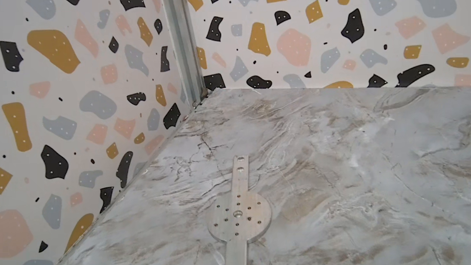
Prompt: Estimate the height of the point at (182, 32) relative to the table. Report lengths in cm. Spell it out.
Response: Ten centimetres

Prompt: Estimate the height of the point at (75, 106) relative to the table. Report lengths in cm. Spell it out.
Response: Nine centimetres

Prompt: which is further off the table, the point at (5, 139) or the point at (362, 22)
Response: The point at (5, 139)

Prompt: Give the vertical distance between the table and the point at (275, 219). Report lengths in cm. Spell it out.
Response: Zero centimetres

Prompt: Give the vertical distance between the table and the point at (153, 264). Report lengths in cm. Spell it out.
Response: Zero centimetres

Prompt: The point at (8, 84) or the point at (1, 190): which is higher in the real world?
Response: The point at (8, 84)

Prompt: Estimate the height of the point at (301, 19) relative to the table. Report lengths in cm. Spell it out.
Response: Ten centimetres

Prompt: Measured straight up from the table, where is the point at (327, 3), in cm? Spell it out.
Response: Eleven centimetres

